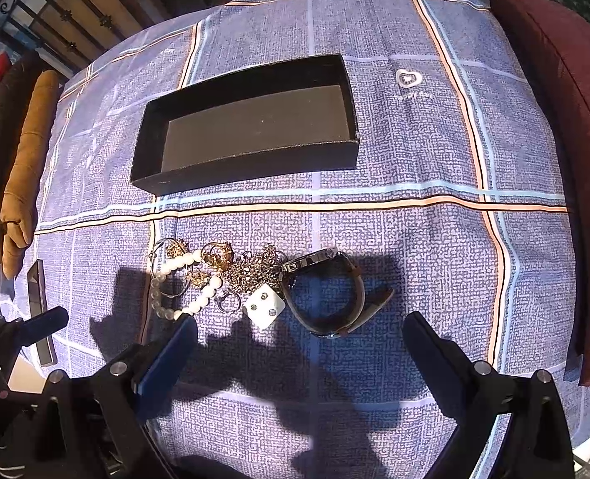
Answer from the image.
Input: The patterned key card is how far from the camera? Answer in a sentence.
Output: I can't find the patterned key card in this picture.
Input: How far off is the spot at (171,218) from whoever took this picture? Answer in a sentence.
Output: Its depth is about 8.8 inches.
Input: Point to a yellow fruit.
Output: I can't tell, because I don't see any yellow fruit.
Input: Give the depth of the spot at (419,165) relative to the camera. Tell me briefly.
Output: Somewhere near 7.4 inches.
